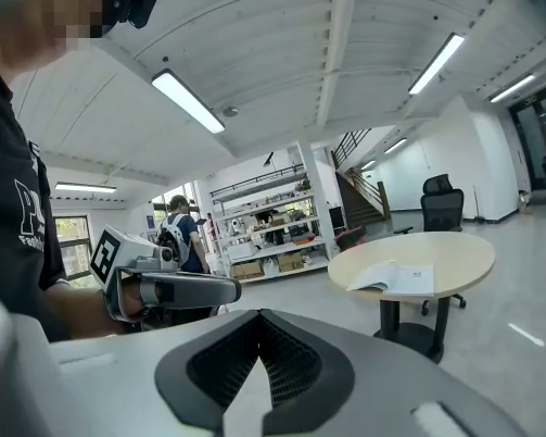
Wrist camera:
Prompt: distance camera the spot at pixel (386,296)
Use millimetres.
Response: approximately 517 millimetres

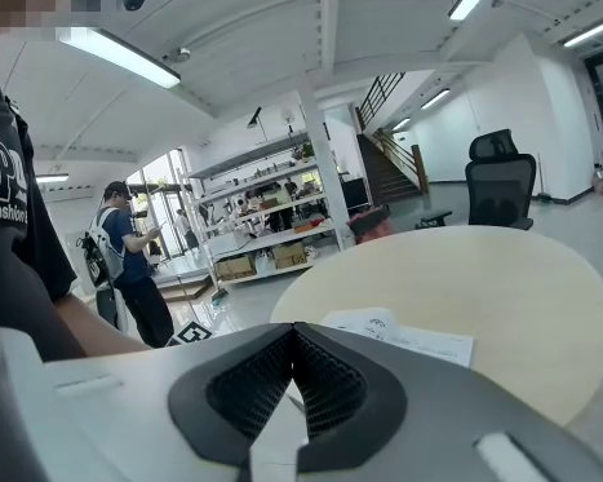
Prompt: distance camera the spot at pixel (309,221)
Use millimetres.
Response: approximately 2665 millimetres

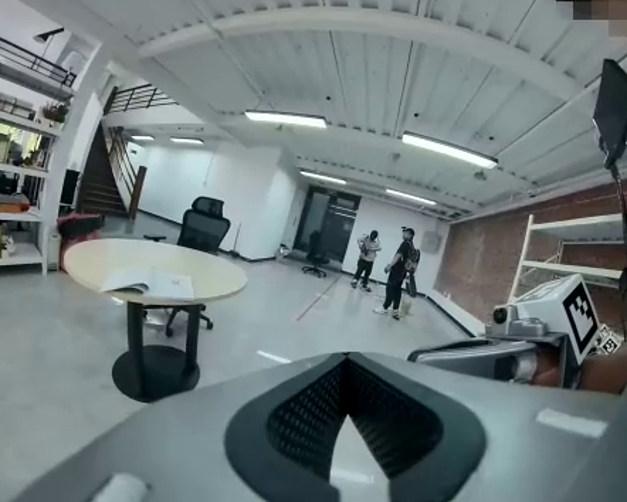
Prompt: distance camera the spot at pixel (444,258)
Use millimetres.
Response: approximately 5422 millimetres

